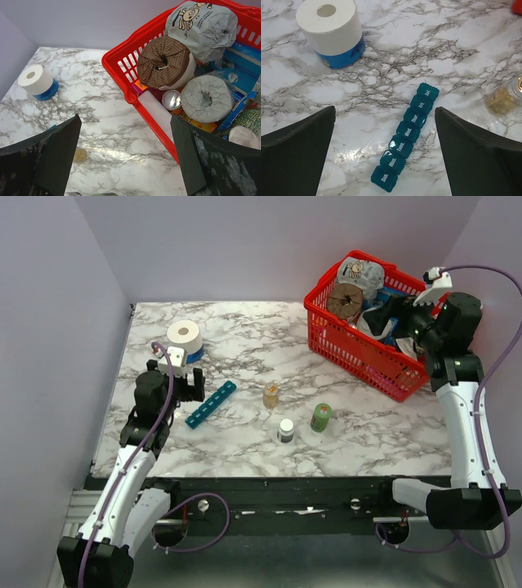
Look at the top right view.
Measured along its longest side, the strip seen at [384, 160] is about 200 millimetres.
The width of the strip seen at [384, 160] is 36 millimetres.
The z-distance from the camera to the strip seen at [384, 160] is 297 millimetres.
